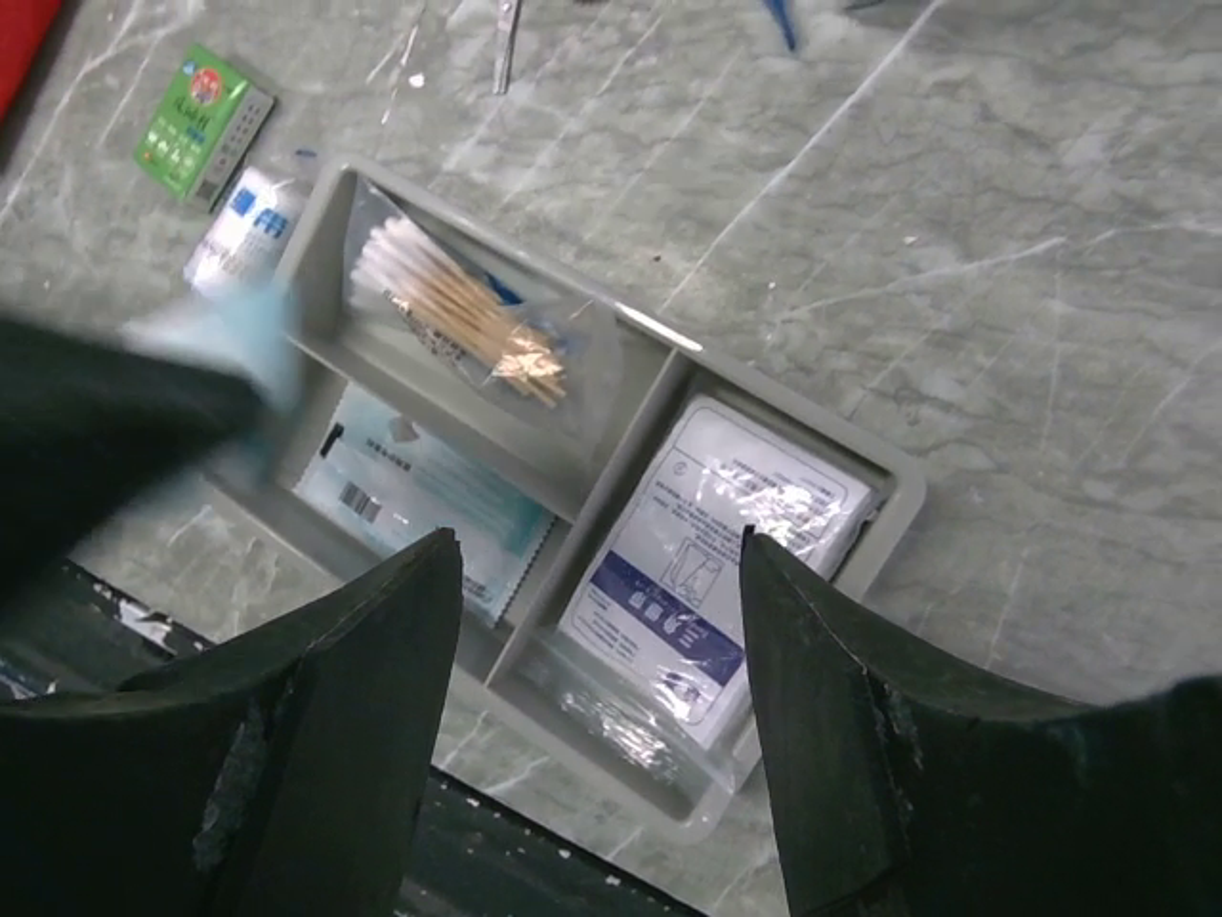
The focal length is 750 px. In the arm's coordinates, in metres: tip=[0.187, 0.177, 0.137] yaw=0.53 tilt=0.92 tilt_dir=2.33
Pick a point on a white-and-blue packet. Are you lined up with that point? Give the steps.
White-and-blue packet: at (716, 564)
Spot straight below the gripper: (697, 513)
Error right in the image: about 0.007 m
Error up in the image: about -0.016 m
Image right, in the arm's axes = (cos(yaw), sin(yaw)) = (cos(0.53), sin(0.53)) = (0.863, 0.506)
Image up, in the arm's axes = (-sin(yaw), cos(yaw)) = (-0.506, 0.863)
Move = error right * image right + error up * image up = 0.007 * (0.863, 0.506) + (-0.016) * (-0.506, 0.863) = (0.014, -0.010) m
Target = tip + move = (0.187, 0.177) + (0.014, -0.010) = (0.201, 0.167) m
Length of the move = sqrt(0.014^2 + (-0.010)^2) = 0.017 m
Lined up (within 0.02 m)? 0.017 < 0.02, so yes
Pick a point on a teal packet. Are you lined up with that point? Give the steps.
Teal packet: at (430, 491)
Spot straight below the gripper: (697, 513)
Error right in the image: about -0.110 m
Error up in the image: about 0.004 m
Image right, in the arm's axes = (cos(yaw), sin(yaw)) = (cos(0.53), sin(0.53)) = (0.863, 0.506)
Image up, in the arm's axes = (-sin(yaw), cos(yaw)) = (-0.506, 0.863)
Move = error right * image right + error up * image up = -0.110 * (0.863, 0.506) + 0.004 * (-0.506, 0.863) = (-0.097, -0.052) m
Target = tip + move = (0.187, 0.177) + (-0.097, -0.052) = (0.090, 0.125) m
Length of the move = sqrt((-0.097)^2 + (-0.052)^2) = 0.110 m
Lined up (within 0.02 m)? 0.110 >= 0.02, so no
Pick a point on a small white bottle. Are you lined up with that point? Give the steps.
Small white bottle: at (245, 220)
Spot straight below the gripper: (697, 513)
Error right in the image: about -0.173 m
Error up in the image: about 0.108 m
Image right, in the arm's axes = (cos(yaw), sin(yaw)) = (cos(0.53), sin(0.53)) = (0.863, 0.506)
Image up, in the arm's axes = (-sin(yaw), cos(yaw)) = (-0.506, 0.863)
Move = error right * image right + error up * image up = -0.173 * (0.863, 0.506) + 0.108 * (-0.506, 0.863) = (-0.204, 0.006) m
Target = tip + move = (0.187, 0.177) + (-0.204, 0.006) = (-0.017, 0.183) m
Length of the move = sqrt((-0.204)^2 + 0.006^2) = 0.204 m
Lined up (within 0.02 m)? 0.204 >= 0.02, so no
